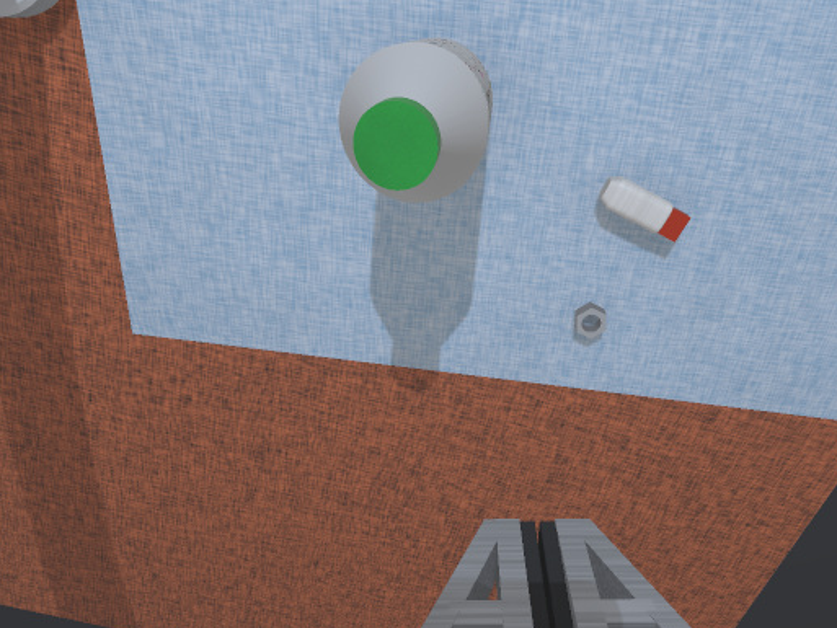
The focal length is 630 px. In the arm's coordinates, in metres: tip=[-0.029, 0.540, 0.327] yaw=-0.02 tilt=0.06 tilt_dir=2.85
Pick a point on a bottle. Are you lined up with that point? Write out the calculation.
Bottle: at (407, 128)
Where the gripper would land: (513, 150)
Offset right in the picture ≈ -0.040 m
Offset up in the picture ≈ 0.034 m
Picture right, in the arm's axes = (cos(yaw), sin(yaw)) = (cos(-0.02), sin(-0.02)) = (1.000, -0.020)
Picture up, in the arm's axes = (-sin(yaw), cos(yaw)) = (0.020, 1.000)
Move = offset right × picture right + offset up × picture up = -0.040 × (1.000, -0.020) + 0.034 × (0.020, 1.000) = (-0.039, 0.035) m
Target = tip + move = (-0.029, 0.540) + (-0.039, 0.035) = (-0.068, 0.575) m
Length of the move = √((-0.039)² + 0.035²) = 0.052 m
Lined up (within 0.02 m)? 0.052 ≥ 0.02, so no
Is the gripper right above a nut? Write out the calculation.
Nut: at (593, 328)
Where the gripper would land: (513, 150)
Offset right in the picture ≈ 0.056 m
Offset up in the picture ≈ -0.111 m
Picture right, in the arm's axes = (cos(yaw), sin(yaw)) = (cos(-0.02), sin(-0.02)) = (1.000, -0.020)
Picture up, in the arm's axes = (-sin(yaw), cos(yaw)) = (0.020, 1.000)
Move = offset right × picture right + offset up × picture up = 0.056 × (1.000, -0.020) + (-0.111) × (0.020, 1.000) = (0.054, -0.112) m
Target = tip + move = (-0.029, 0.540) + (0.054, -0.112) = (0.025, 0.428) m
Length of the move = √(0.054² + (-0.112)²) = 0.124 m
Lined up (within 0.02 m)? 0.124 ≥ 0.02, so no
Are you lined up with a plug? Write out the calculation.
Plug: at (643, 207)
Where the gripper would land: (513, 150)
Offset right in the picture ≈ 0.076 m
Offset up in the picture ≈ -0.028 m
Picture right, in the arm's axes = (cos(yaw), sin(yaw)) = (cos(-0.02), sin(-0.02)) = (1.000, -0.020)
Picture up, in the arm's axes = (-sin(yaw), cos(yaw)) = (0.020, 1.000)
Move = offset right × picture right + offset up × picture up = 0.076 × (1.000, -0.020) + (-0.028) × (0.020, 1.000) = (0.075, -0.030) m
Target = tip + move = (-0.029, 0.540) + (0.075, -0.030) = (0.046, 0.510) m
Length of the move = √(0.075² + (-0.030)²) = 0.081 m
Lined up (within 0.02 m)? 0.081 ≥ 0.02, so no
